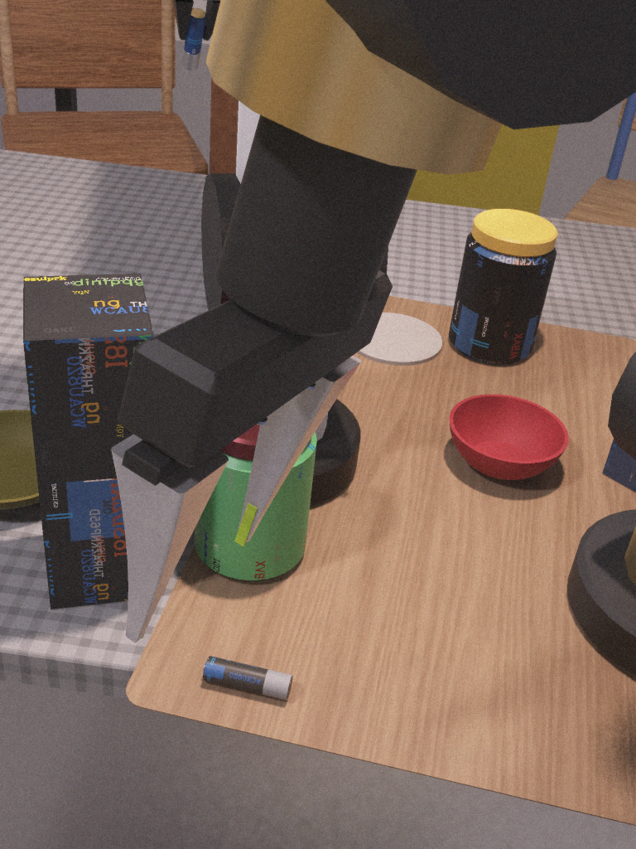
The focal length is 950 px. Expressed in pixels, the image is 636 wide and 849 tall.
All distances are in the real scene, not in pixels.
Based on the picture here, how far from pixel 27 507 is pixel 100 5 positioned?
193.0 centimetres

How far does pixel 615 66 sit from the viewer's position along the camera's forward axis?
224 mm

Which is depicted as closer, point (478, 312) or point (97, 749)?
point (478, 312)

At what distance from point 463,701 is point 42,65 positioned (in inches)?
84.54

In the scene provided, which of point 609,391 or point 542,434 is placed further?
point 609,391

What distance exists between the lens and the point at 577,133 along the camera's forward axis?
4166 mm

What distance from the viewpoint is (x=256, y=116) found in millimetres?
557

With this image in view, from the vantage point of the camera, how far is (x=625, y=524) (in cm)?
64.9

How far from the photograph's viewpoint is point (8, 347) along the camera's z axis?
2.729 feet

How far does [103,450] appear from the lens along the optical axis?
52.8 cm

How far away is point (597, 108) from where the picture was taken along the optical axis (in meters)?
0.228

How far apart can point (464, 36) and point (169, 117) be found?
236.0 centimetres

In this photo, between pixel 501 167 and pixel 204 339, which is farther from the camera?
pixel 501 167

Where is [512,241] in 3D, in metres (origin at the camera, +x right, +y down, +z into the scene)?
(0.165, -0.155, 0.810)

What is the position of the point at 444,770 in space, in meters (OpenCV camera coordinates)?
(0.069, 0.188, 0.517)

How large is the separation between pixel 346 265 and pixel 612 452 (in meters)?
0.520

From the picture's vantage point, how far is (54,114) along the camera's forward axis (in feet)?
7.719

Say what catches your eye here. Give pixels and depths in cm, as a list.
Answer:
- bowl (507,435): 77.3 cm
- box (81,424): 51.5 cm
